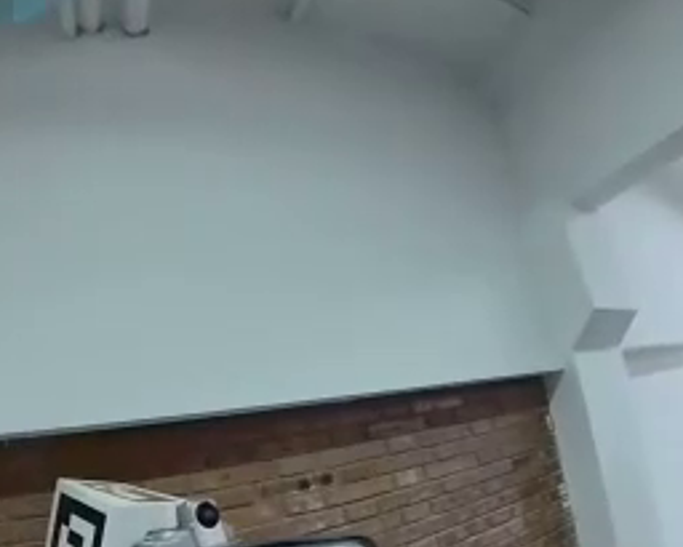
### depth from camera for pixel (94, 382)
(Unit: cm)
91.9 cm.

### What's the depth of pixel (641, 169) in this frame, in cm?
Depth: 152.4 cm.

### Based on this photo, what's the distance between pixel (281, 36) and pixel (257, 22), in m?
~0.126 m

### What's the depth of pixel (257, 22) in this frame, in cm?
177.5 cm, roughly.

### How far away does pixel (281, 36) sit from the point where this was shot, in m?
It's about 1.791 m away.

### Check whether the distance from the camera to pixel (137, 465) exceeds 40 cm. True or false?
True.

